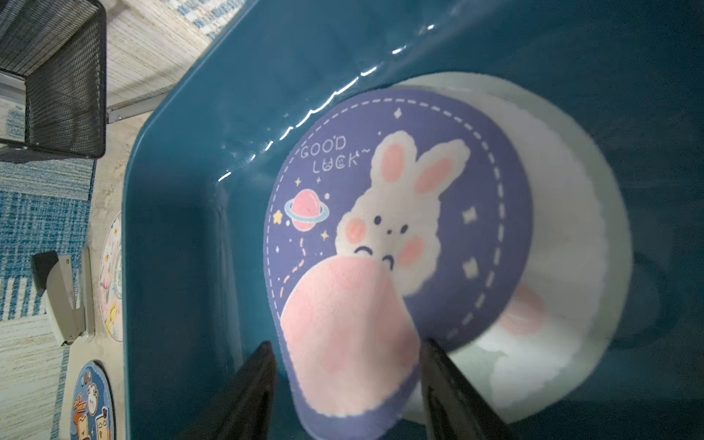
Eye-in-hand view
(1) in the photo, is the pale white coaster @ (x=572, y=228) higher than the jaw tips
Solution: yes
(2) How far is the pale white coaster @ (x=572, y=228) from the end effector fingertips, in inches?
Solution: 4.2 inches
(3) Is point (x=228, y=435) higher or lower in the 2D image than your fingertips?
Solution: lower
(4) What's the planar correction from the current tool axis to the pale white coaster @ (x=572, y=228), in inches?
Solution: 3.8 inches right; 1.4 inches up
